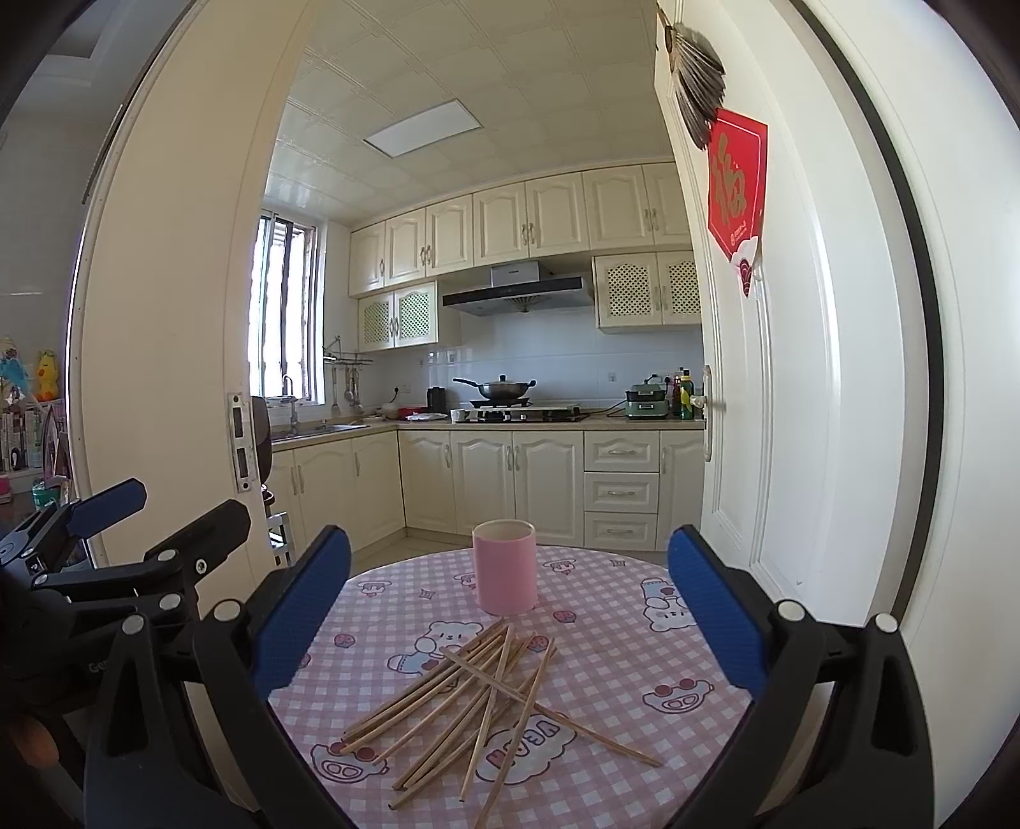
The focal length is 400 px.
Prompt: Considering only the pink cup located at (504, 553) and the chopstick located at (504, 689), is the chopstick located at (504, 689) in the background or the foreground?
Response: the foreground

Prompt: With +z pointing forward from the camera, does the pink cup located at (504, 553) have the greater z coordinate compared with the chopstick located at (504, 689)?
Response: yes

